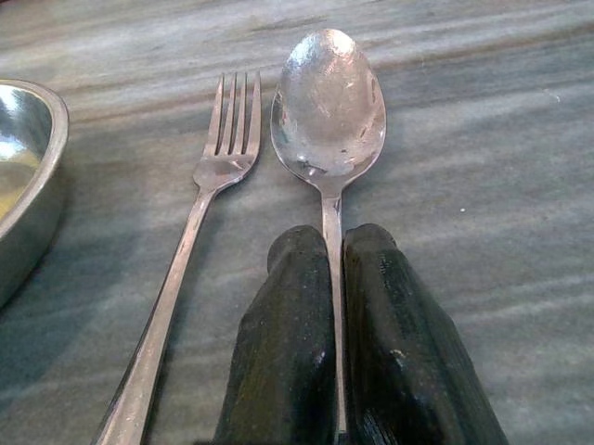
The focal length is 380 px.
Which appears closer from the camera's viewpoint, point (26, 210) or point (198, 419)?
point (198, 419)

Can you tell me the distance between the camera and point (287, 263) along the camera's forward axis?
0.082m

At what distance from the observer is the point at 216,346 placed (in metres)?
0.091

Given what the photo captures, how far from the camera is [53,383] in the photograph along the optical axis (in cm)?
9.2

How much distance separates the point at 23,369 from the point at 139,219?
50mm

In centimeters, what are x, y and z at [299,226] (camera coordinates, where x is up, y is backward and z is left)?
(-0.3, -10.8, -0.1)

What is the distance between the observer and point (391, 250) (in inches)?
3.23

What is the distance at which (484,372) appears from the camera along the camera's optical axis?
0.257ft

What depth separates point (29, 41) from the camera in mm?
251

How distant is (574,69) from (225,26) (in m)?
0.173

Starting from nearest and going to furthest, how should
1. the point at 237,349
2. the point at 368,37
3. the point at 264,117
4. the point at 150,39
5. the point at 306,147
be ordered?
the point at 237,349, the point at 306,147, the point at 264,117, the point at 368,37, the point at 150,39

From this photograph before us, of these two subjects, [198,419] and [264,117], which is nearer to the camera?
[198,419]

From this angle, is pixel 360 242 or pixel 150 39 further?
pixel 150 39

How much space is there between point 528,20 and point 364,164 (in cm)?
11.3

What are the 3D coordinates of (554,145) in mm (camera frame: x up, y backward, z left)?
(22, -115, -81)

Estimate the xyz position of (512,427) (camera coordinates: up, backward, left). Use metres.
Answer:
(-0.041, -0.071, -0.042)

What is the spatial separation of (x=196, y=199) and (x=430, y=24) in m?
0.139

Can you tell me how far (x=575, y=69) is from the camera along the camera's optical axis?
13.6cm

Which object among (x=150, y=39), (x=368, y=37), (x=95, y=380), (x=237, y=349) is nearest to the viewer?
(x=237, y=349)

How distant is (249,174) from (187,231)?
0.030m

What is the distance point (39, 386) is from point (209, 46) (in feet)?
0.561

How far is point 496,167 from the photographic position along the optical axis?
11.4cm

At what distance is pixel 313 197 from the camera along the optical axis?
5.05 inches
